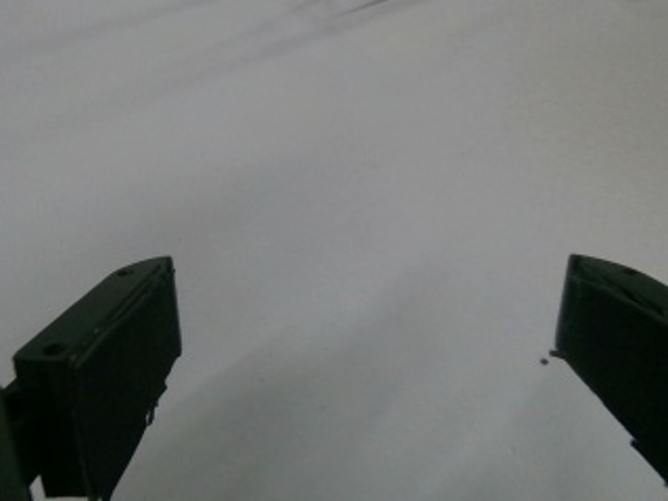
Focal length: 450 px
**Question:** What's the camera depth reading for pixel x=539, y=460? In m, please. Roughly is fine. Tell me briefly.
**Answer:** Pixel x=539, y=460 is at a depth of 0.13m.

**Question:** If you measured straight from pixel x=55, y=142 to pixel x=447, y=111 with a ruler, what would you get? In m, please. Roughly is fine. Tell me briefly.
**Answer:** Pixel x=55, y=142 and pixel x=447, y=111 sit about 0.17m from each other.

**Question:** Find the real distance, not the image one, between pixel x=19, y=94 and pixel x=3, y=203. In m, please. Roughly is fine. Tell me briefly.
**Answer:** In the real scene, pixel x=19, y=94 and pixel x=3, y=203 are separated by 0.06m, point to point.

